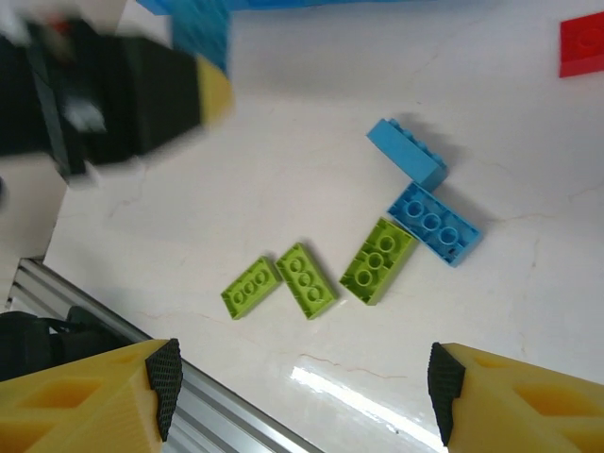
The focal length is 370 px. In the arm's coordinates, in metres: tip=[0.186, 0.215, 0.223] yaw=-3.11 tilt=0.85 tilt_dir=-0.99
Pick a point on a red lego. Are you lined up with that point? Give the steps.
Red lego: pixel (581, 33)
Spot straight below the gripper: (451, 328)
Error right in the picture ≈ 0.101 m
Error up in the picture ≈ 0.190 m
Picture right, in the arm's axes = (cos(yaw), sin(yaw)) = (cos(-3.11), sin(-3.11)) = (-1.000, -0.032)
Picture up, in the arm's axes = (-sin(yaw), cos(yaw)) = (0.032, -1.000)
Move = error right * picture right + error up * picture up = 0.101 * (-1.000, -0.032) + 0.190 * (0.032, -1.000) = (-0.095, -0.193) m
New position = tip + move = (0.186, 0.215) + (-0.095, -0.193) = (0.091, 0.022) m
Distance to move = sqrt((-0.095)^2 + (-0.193)^2) = 0.215 m
Lined up (within 0.02 m)? 0.215 >= 0.02, so no
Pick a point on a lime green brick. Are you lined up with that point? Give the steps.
Lime green brick: pixel (260, 278)
Spot straight below the gripper: (451, 328)
Error right in the picture ≈ -0.171 m
Error up in the picture ≈ 0.042 m
Picture right, in the arm's axes = (cos(yaw), sin(yaw)) = (cos(-3.11), sin(-3.11)) = (-1.000, -0.032)
Picture up, in the arm's axes = (-sin(yaw), cos(yaw)) = (0.032, -1.000)
Move = error right * picture right + error up * picture up = -0.171 * (-1.000, -0.032) + 0.042 * (0.032, -1.000) = (0.172, -0.037) m
New position = tip + move = (0.186, 0.215) + (0.172, -0.037) = (0.358, 0.178) m
Distance to move = sqrt(0.172^2 + (-0.037)^2) = 0.176 m
Lined up (within 0.02 m)? 0.176 >= 0.02, so no
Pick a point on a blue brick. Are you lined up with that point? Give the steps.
Blue brick: pixel (439, 226)
Spot straight below the gripper: (451, 328)
Error right in the picture ≈ 0.001 m
Error up in the picture ≈ 0.072 m
Picture right, in the arm's axes = (cos(yaw), sin(yaw)) = (cos(-3.11), sin(-3.11)) = (-1.000, -0.032)
Picture up, in the arm's axes = (-sin(yaw), cos(yaw)) = (0.032, -1.000)
Move = error right * picture right + error up * picture up = 0.001 * (-1.000, -0.032) + 0.072 * (0.032, -1.000) = (0.001, -0.072) m
New position = tip + move = (0.186, 0.215) + (0.001, -0.072) = (0.187, 0.143) m
Distance to move = sqrt(0.001^2 + (-0.072)^2) = 0.072 m
Lined up (within 0.02 m)? 0.072 >= 0.02, so no
